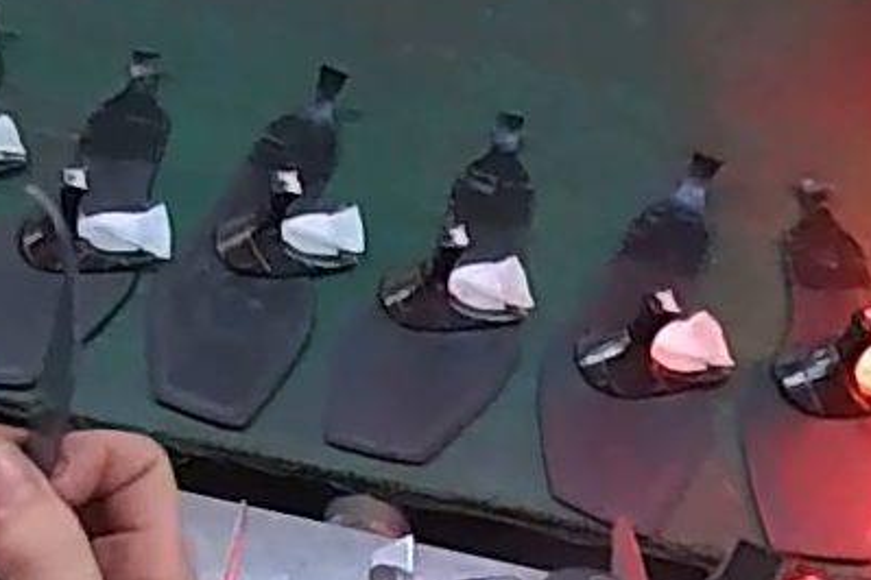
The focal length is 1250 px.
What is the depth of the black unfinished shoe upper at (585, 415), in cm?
63.5
